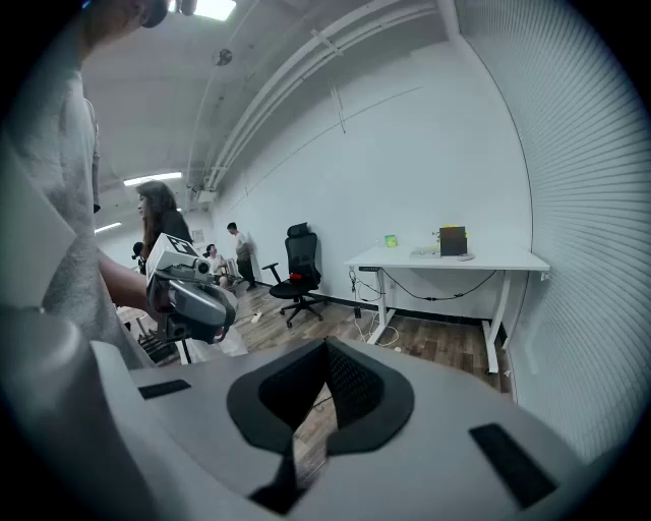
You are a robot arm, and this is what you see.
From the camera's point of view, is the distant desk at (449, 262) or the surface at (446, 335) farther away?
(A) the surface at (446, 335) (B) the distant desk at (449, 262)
(A)
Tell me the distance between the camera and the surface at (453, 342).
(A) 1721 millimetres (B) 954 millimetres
(B)
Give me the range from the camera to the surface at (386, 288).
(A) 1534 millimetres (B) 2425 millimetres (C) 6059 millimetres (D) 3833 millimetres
(A)
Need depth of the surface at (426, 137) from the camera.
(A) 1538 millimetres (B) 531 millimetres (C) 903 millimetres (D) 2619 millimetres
(C)
